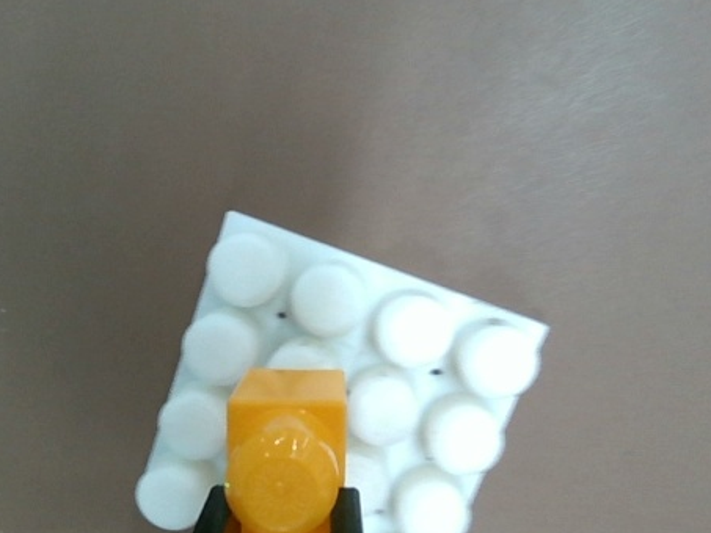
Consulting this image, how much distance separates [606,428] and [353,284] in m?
0.115

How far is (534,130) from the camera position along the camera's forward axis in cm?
22.4

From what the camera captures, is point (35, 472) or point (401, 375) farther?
point (35, 472)

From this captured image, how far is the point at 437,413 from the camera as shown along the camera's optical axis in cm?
22.2

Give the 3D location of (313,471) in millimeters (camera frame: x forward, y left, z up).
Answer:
(136, 10, -47)

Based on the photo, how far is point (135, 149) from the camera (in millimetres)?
231

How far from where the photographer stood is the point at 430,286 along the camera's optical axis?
0.229 m

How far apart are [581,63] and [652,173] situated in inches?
1.83

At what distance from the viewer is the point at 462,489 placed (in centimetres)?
22.9

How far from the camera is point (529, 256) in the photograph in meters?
0.230

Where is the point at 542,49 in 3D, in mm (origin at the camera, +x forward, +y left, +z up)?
(221, -65, 76)

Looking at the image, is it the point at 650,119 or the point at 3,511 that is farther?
the point at 3,511

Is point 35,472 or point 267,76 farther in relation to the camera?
point 35,472

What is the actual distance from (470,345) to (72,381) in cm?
16.1

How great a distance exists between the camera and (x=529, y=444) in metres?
0.239

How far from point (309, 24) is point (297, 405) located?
14.2 cm

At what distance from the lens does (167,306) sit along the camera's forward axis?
23.8 cm

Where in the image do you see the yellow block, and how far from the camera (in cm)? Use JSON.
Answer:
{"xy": [283, 499], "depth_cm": 13.6}
